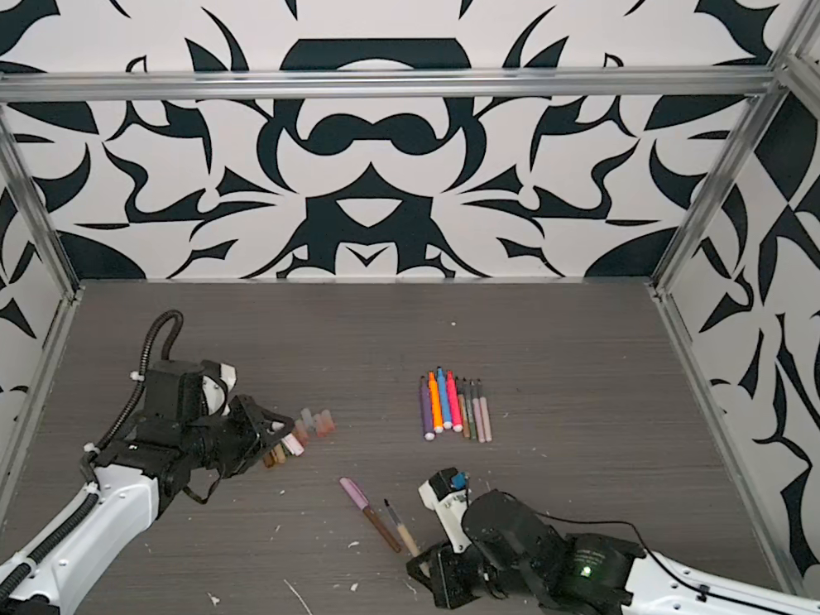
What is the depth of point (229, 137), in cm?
103.9
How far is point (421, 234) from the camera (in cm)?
119.0
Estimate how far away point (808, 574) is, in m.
0.904
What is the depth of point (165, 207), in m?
1.152
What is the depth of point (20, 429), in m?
1.083
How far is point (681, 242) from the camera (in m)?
1.176
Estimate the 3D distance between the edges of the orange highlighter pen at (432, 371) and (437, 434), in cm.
11.3
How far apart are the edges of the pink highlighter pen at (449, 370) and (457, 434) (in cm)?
11.7
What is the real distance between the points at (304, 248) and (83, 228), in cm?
41.0
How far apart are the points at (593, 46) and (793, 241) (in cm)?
41.3
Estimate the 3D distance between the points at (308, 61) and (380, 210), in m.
0.296
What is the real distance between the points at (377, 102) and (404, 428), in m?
0.525
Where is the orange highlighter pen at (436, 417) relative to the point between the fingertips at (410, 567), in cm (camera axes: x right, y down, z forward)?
6.9, -16.1, 23.4
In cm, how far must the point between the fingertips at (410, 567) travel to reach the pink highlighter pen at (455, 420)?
29.7
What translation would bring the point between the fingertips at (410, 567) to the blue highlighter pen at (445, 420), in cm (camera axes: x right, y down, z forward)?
8.4, -15.6, 23.3
